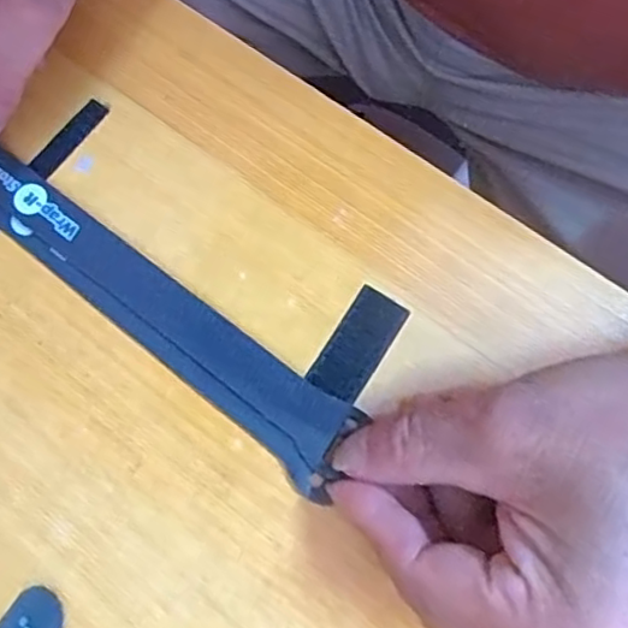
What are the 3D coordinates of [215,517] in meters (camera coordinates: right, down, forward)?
(-0.036, 0.068, 0.263)

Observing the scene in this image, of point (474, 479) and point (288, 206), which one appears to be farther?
point (288, 206)

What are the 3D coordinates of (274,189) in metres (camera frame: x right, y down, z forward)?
(-0.016, -0.051, 0.284)

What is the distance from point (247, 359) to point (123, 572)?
82 mm

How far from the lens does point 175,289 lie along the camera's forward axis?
0.27 meters

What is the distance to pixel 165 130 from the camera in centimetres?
28.3

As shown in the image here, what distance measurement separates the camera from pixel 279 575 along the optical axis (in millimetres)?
264

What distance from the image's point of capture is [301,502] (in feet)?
0.88

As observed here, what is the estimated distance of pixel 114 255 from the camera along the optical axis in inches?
10.65

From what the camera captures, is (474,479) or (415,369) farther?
(415,369)

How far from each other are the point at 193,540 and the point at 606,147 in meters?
0.27

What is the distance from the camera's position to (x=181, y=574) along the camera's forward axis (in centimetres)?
25.9

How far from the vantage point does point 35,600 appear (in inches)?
9.94

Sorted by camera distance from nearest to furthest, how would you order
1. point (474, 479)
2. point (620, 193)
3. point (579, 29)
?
point (474, 479) < point (579, 29) < point (620, 193)

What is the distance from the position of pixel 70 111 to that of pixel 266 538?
0.594 feet

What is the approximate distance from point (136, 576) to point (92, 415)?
0.06m

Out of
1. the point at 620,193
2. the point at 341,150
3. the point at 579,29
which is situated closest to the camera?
the point at 341,150

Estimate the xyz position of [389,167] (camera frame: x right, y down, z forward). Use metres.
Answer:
(0.029, -0.060, 0.290)

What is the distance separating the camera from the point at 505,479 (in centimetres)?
22.1

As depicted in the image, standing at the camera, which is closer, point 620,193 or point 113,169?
point 113,169

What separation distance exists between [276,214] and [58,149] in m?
0.10

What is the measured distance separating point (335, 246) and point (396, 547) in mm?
107

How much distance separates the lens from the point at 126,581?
25.7cm
